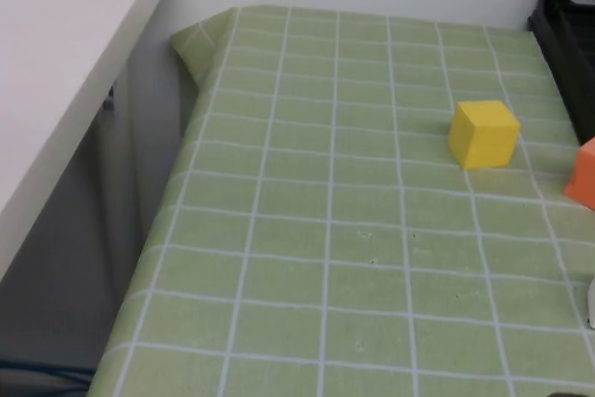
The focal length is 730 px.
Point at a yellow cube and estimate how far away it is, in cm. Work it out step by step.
Pixel: (484, 128)
Endpoints: (450, 134), (518, 134)
Apparent size = 518 - 450 = 68 px
Actual size ~ 5.0 cm
Depth = focal length * actual size / apparent size = 730 * 5.0 / 68 = 53.7 cm
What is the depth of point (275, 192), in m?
0.51
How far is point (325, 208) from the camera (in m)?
0.49
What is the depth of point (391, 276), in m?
0.44
